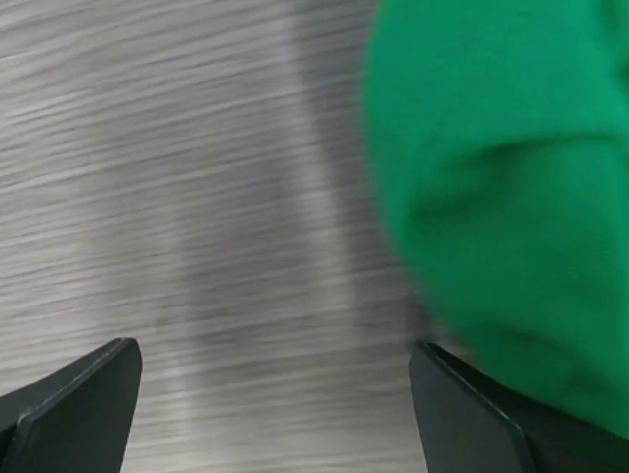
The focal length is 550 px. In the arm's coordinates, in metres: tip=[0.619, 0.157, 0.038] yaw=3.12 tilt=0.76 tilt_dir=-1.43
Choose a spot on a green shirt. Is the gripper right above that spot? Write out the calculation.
Green shirt: pixel (531, 163)
Spot straight below the gripper: (276, 346)
Gap right in the picture ≈ 0.065 m
Gap up in the picture ≈ 0.050 m
Picture right, in the arm's axes = (cos(yaw), sin(yaw)) = (cos(3.12), sin(3.12)) = (-1.000, 0.022)
Picture up, in the arm's axes = (-sin(yaw), cos(yaw)) = (-0.022, -1.000)
Move = gap right * picture right + gap up * picture up = 0.065 * (-1.000, 0.022) + 0.050 * (-0.022, -1.000) = (-0.066, -0.049) m
Goal = tip + move = (0.619, 0.157) + (-0.066, -0.049) = (0.553, 0.108) m
Distance to move = sqrt((-0.066)^2 + (-0.049)^2) = 0.082 m
Lined up (within 0.02 m)? 0.082 >= 0.02, so no
